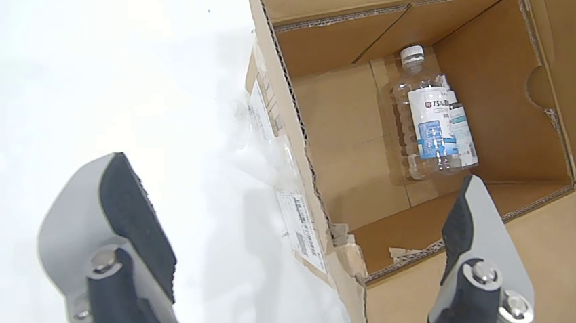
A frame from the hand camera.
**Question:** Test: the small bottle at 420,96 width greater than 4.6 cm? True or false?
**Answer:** True

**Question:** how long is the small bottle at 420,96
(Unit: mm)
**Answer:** 177 mm

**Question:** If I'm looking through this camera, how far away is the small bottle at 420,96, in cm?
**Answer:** 42.0 cm

